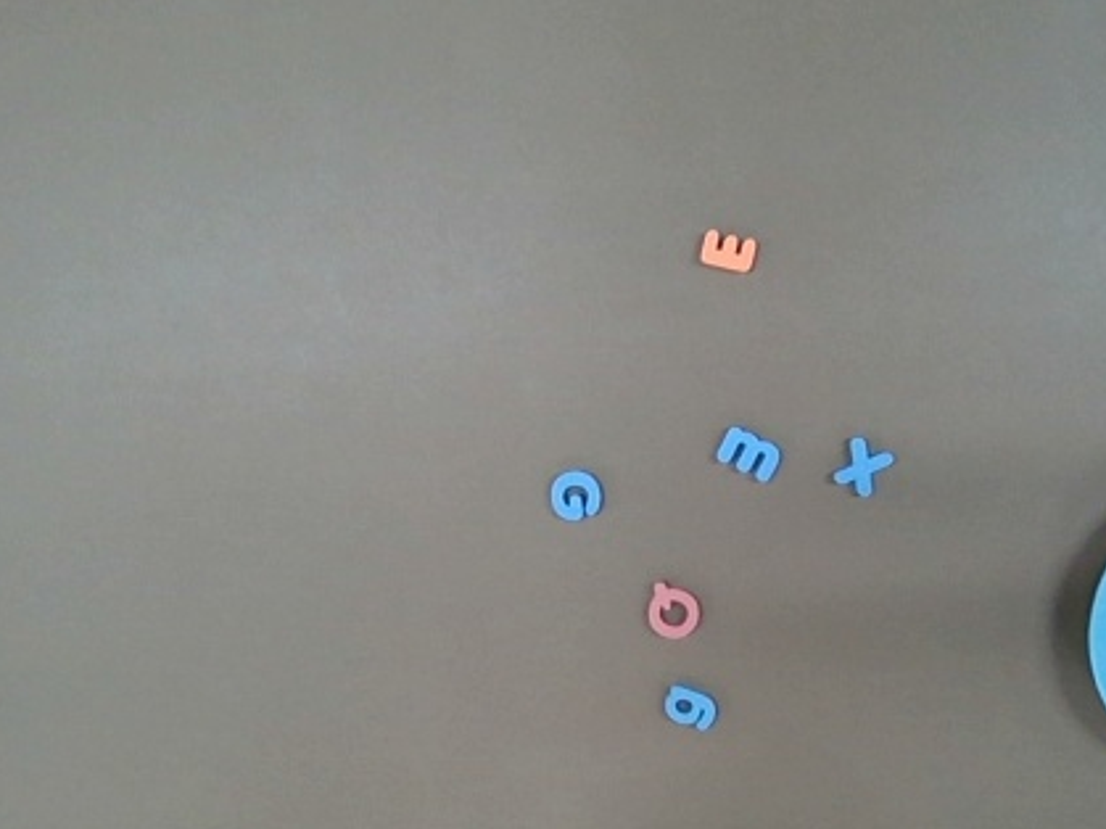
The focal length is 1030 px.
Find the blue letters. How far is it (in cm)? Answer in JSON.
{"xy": [748, 455], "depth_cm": 65.1}
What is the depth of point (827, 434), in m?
0.651
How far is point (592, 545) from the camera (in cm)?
67.0
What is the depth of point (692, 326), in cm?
64.6
